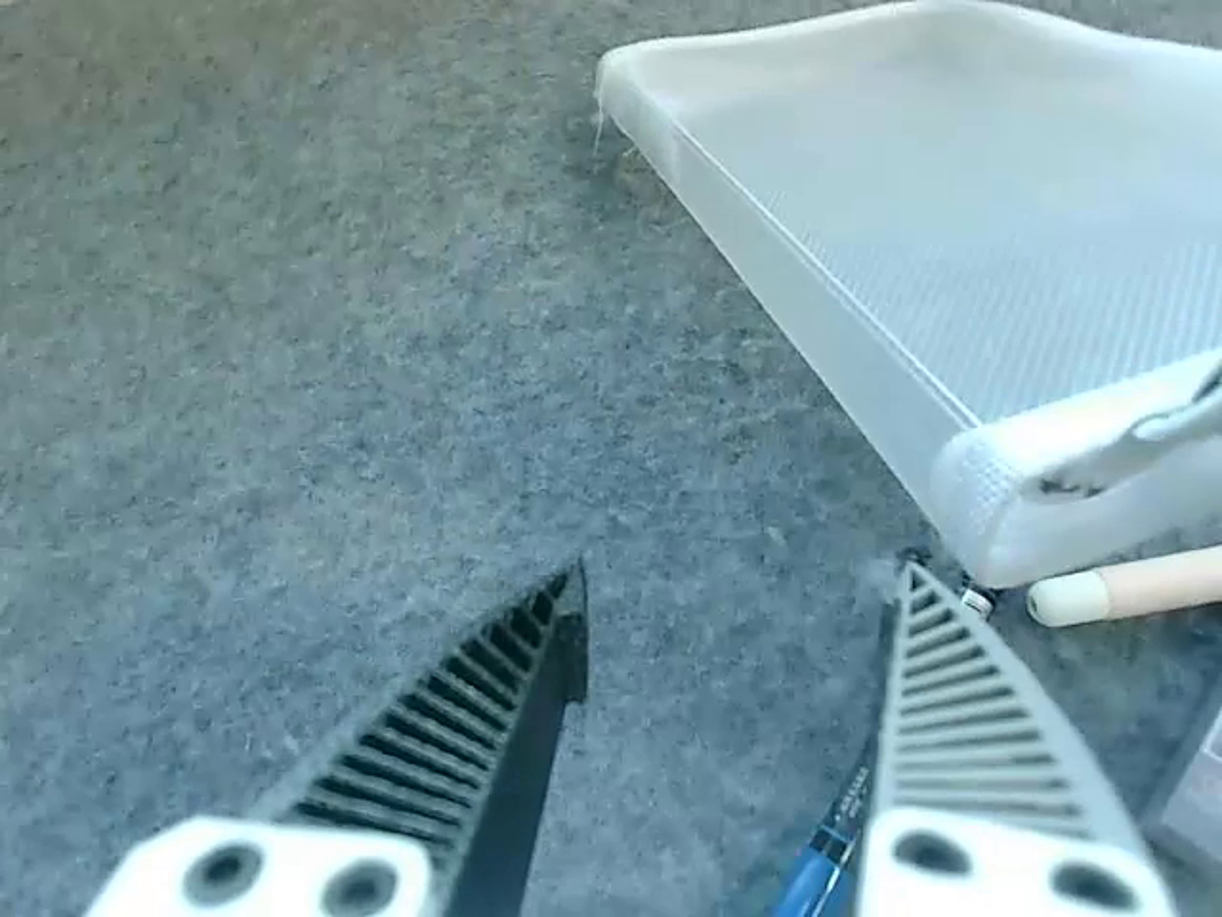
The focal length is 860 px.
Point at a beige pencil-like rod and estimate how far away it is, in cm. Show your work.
Location: (1146, 583)
Endpoints: (1122, 564), (1131, 617)
Size in the image = √((1131 − 1122)² + (617 − 564)²) = 54 px
True size ≈ 1.2 cm
Depth = focal length × true size ÷ size in the image = 860 × 1.2 ÷ 54 = 19.1 cm
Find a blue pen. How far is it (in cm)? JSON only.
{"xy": [823, 872], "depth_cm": 18.8}
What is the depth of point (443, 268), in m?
0.29
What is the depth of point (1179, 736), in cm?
19.5
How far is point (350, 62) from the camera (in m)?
0.36
